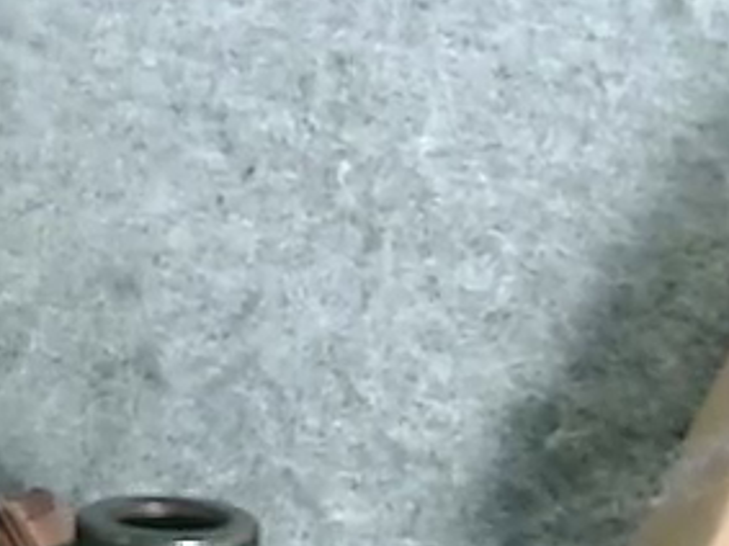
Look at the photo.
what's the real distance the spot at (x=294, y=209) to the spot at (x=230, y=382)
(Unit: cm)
4.2 centimeters
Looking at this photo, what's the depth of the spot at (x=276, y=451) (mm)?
191 millimeters
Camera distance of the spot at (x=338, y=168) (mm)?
233 millimeters
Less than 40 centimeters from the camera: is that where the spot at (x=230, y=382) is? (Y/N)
Y
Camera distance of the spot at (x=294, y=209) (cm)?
22.3 centimeters
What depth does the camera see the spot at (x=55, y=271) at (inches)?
7.8 inches
